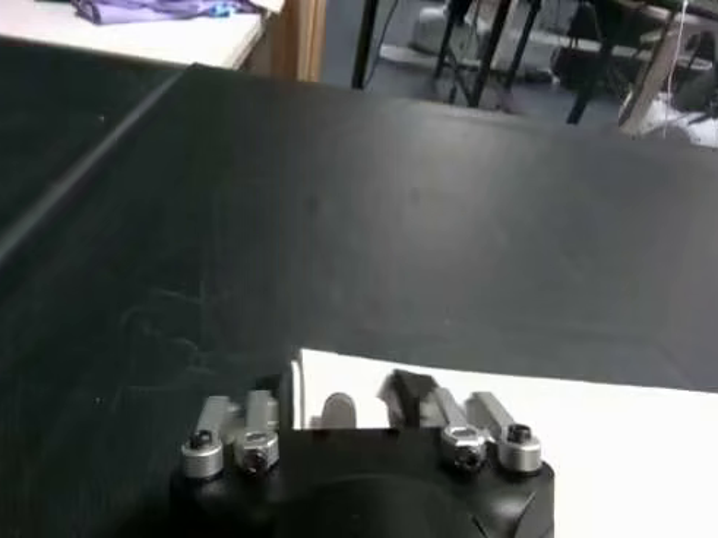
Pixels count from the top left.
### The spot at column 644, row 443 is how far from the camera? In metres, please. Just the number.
0.255

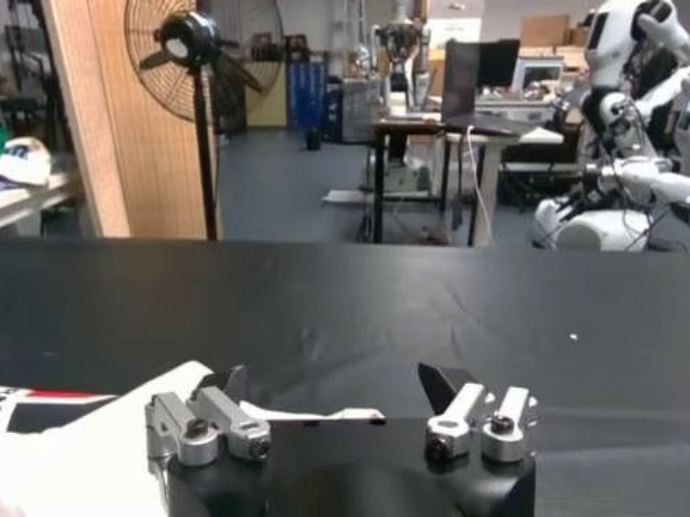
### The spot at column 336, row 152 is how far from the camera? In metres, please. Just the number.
5.572

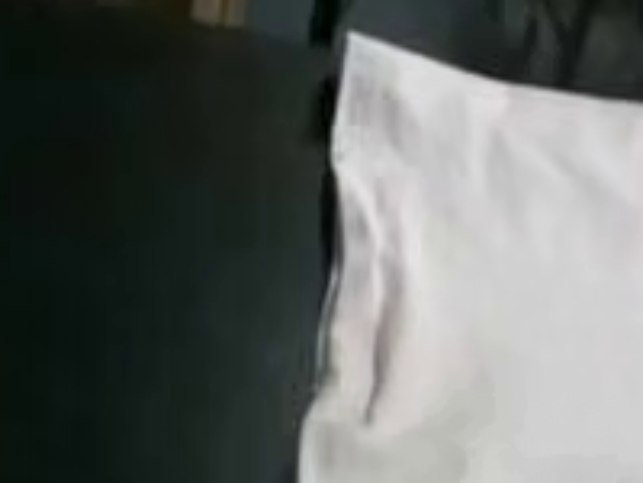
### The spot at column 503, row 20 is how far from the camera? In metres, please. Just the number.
3.210

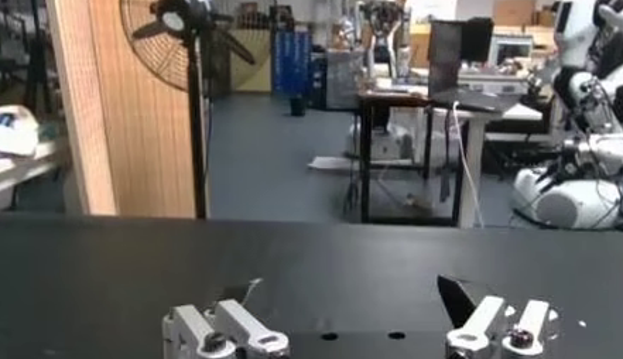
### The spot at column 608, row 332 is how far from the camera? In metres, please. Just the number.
0.401

